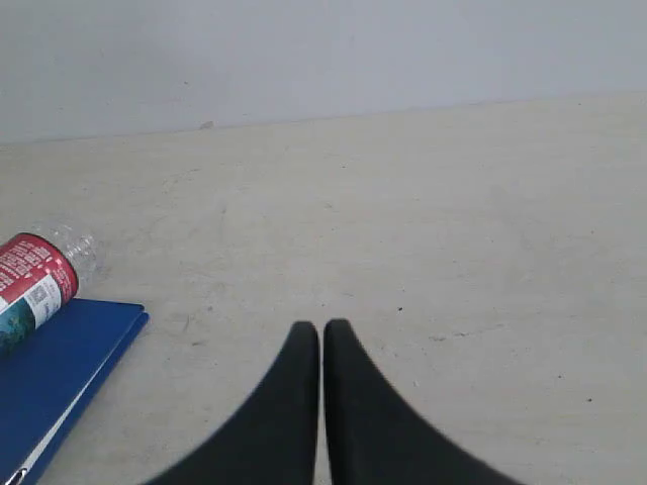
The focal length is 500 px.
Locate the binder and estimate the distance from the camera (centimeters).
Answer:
(56, 383), 33.1 centimeters

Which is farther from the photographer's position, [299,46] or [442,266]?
[299,46]

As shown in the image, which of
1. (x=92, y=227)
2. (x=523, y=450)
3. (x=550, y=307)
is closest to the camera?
(x=523, y=450)

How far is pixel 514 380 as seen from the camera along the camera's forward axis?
0.311 meters

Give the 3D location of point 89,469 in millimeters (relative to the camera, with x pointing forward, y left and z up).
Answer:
(294, 136, -145)

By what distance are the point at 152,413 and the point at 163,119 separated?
482 millimetres

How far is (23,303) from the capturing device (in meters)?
0.344

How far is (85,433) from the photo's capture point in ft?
1.032

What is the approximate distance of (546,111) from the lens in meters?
0.621

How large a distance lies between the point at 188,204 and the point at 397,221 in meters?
0.226

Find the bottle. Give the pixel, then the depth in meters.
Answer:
(35, 283), 0.356 meters

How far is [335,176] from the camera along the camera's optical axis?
55.0 cm

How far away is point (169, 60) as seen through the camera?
2.149ft

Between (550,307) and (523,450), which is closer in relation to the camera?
(523,450)

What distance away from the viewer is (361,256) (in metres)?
0.428

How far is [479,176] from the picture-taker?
514 mm

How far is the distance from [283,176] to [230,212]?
83 mm

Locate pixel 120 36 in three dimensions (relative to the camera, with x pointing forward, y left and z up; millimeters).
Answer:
(642, 257, 236)

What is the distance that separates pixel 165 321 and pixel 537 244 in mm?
307
